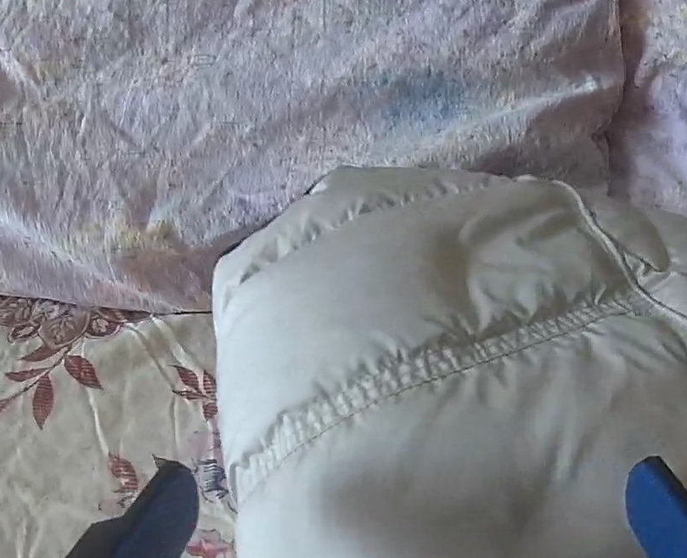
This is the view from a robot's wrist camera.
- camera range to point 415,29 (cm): 29.9
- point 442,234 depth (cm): 19.2
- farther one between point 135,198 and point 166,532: point 135,198
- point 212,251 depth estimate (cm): 31.8
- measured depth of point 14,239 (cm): 31.0
